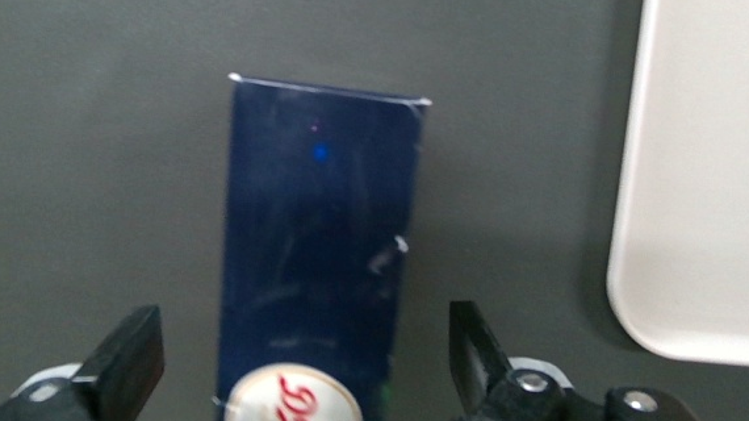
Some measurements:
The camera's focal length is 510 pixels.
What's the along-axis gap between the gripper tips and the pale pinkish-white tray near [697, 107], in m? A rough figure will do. 0.06 m from the fingertips.
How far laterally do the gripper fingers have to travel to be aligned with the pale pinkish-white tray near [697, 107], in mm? 162 mm to the right or so.
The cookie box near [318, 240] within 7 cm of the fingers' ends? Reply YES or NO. YES.
